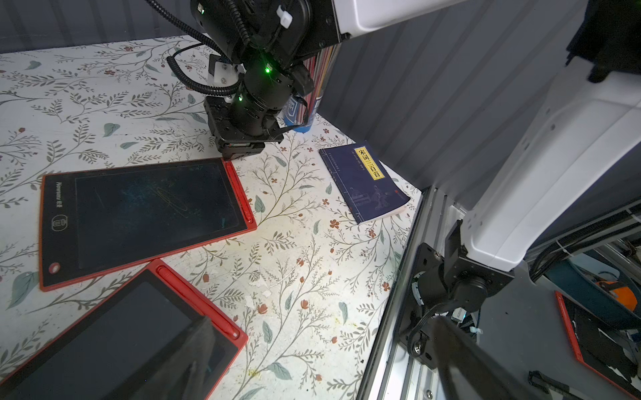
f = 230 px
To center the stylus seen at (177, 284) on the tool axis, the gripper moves 0.17 metres to the left and 0.11 metres down.
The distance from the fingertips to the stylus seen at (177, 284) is 0.24 metres.
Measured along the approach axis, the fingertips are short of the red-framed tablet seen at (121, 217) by 0.18 metres.
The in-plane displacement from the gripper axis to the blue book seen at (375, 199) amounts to 0.11 metres to the right and 0.12 metres down.
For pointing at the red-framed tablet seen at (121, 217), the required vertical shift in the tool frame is down.
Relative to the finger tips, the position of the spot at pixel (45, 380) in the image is lower.
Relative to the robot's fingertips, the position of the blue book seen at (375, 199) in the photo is higher.
